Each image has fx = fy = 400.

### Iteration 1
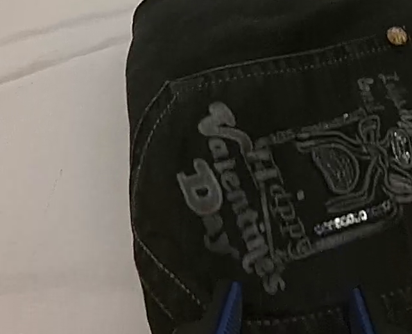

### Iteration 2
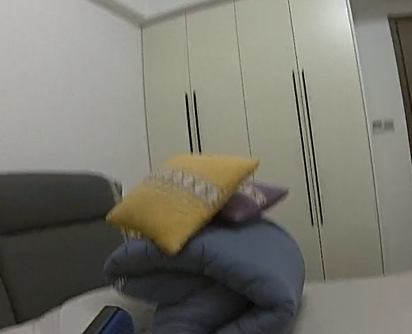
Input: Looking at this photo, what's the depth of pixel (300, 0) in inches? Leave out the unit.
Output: 100.2
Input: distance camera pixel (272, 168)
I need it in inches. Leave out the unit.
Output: 102.1
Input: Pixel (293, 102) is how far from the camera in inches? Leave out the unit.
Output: 100.3
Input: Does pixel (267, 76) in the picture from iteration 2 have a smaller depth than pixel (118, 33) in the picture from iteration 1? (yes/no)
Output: no
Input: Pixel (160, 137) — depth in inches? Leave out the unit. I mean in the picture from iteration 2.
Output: 113.1
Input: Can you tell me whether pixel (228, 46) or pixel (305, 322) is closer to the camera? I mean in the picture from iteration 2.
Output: pixel (305, 322)
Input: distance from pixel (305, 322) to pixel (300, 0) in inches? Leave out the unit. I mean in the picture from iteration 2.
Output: 86.7
